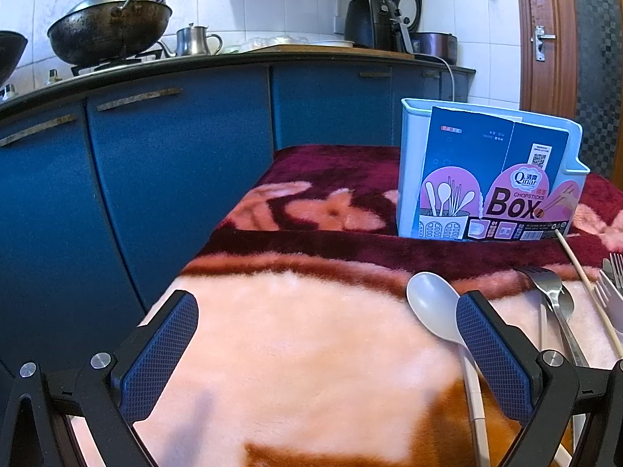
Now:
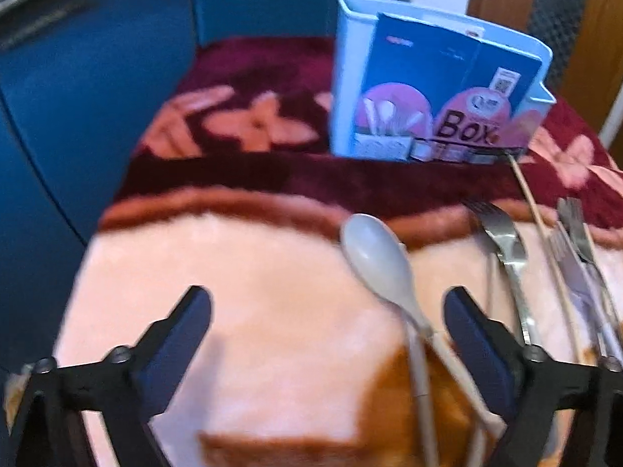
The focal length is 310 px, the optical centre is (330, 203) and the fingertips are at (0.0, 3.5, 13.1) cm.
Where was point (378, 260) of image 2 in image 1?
[437, 306]
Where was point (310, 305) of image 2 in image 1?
[375, 344]
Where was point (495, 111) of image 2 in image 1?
[535, 185]
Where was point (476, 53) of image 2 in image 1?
[512, 132]
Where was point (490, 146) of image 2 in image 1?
[537, 221]
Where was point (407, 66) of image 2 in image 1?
[458, 151]
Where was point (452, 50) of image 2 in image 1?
[493, 133]
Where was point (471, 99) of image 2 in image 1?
[514, 176]
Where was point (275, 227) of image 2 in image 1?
[347, 285]
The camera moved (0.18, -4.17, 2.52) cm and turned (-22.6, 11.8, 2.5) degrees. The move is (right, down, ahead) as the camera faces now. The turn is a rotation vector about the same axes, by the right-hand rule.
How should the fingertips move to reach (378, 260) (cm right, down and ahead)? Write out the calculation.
Same point in image 1: (437, 306)
Lens distortion: too large to triangulate
Depth by eye ≈ 16.5 cm
Right of the camera = (x - centre x) · depth / focal length = (378 - 330) · 16.5 / 310 = 2.6 cm
Down from the camera = (y - centre y) · depth / focal length = (260 - 203) · 16.5 / 310 = 3.0 cm
From the fingertips = (right, down, depth) - fingertips = (2.6, 3.0, 16.5) - (0.0, 3.5, 13.1) = (2.6, -0.5, 3.4) cm
Would closing now pinch that exact spot? no
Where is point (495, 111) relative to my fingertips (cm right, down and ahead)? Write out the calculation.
Same point in image 1: (535, 185)
Lens distortion: too large to triangulate
Depth by eye ≈ 19.6 cm
Right of the camera ≈ 12.0 cm
Down from the camera ≈ -6.7 cm
From the fingertips = (right, down, depth) - fingertips = (12.0, -6.7, 19.6) - (0.0, 3.5, 13.1) = (12.0, -10.2, 6.5) cm
Would closing now pinch that exact spot? no
